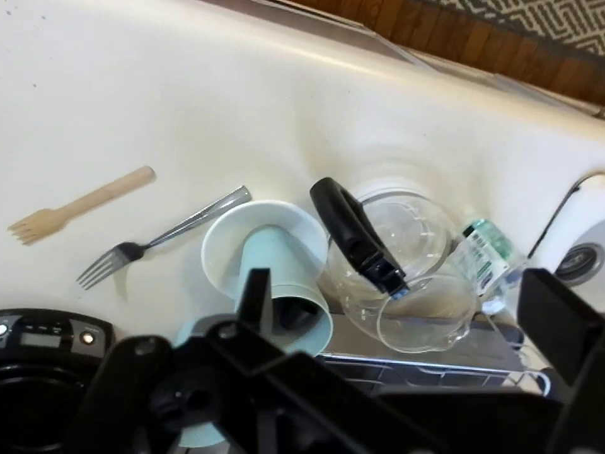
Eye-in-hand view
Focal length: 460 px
**Question:** Which is more close to camera, point x=211, y=329 or point x=523, y=112?
Options: point x=211, y=329 | point x=523, y=112
**Answer:** point x=211, y=329

**Question:** Find the distance between point x=564, y=149 and the camera.
Options: 31 centimeters | 52 centimeters
**Answer:** 52 centimeters

**Question:** Tell me how far it is between point x=523, y=112 and point x=211, y=329.
Options: 49 centimeters | 106 centimeters
**Answer:** 49 centimeters

**Question:** Give me the depth of point x=181, y=189.
Options: 102 centimeters | 48 centimeters
**Answer:** 48 centimeters

**Question:** How far away from the viewer does point x=491, y=92 sit?
Options: 483 centimeters | 226 centimeters | 106 centimeters | 50 centimeters
**Answer:** 50 centimeters

**Question:** Is point x=254, y=207 in excess of 20 centimeters from the lens?
Options: No | Yes
**Answer:** Yes

**Question:** Find the real distance, not the image one, between point x=564, y=149 and point x=491, y=92.
Options: 6 centimeters | 11 centimeters
**Answer:** 11 centimeters

**Question:** Give me the range from the camera to point x=602, y=29.
Options: 229 centimeters | 137 centimeters
**Answer:** 137 centimeters

